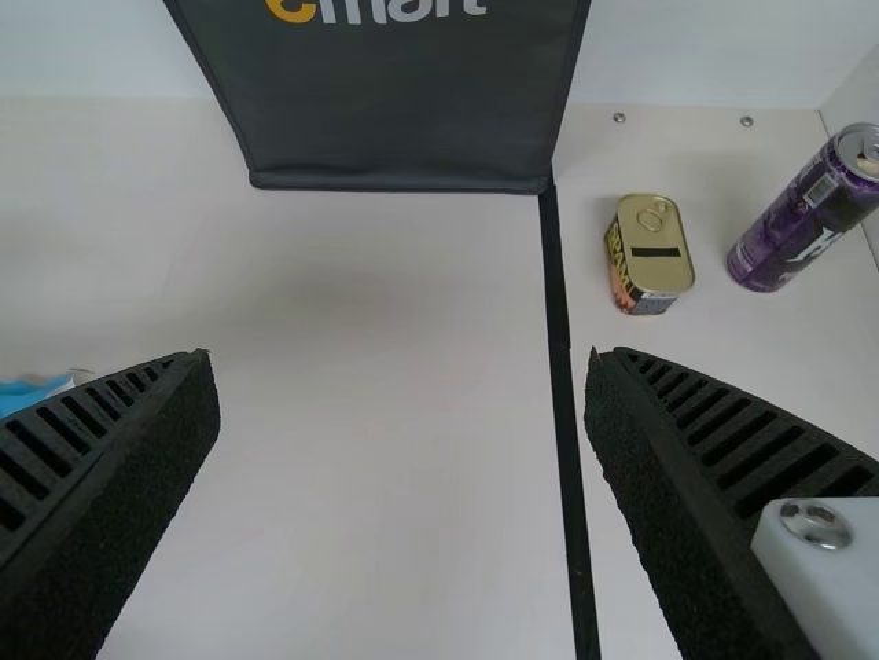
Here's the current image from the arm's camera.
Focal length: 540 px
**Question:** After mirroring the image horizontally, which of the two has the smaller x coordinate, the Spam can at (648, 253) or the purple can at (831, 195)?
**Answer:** The purple can

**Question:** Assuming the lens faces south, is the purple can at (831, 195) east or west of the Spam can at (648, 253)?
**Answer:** West

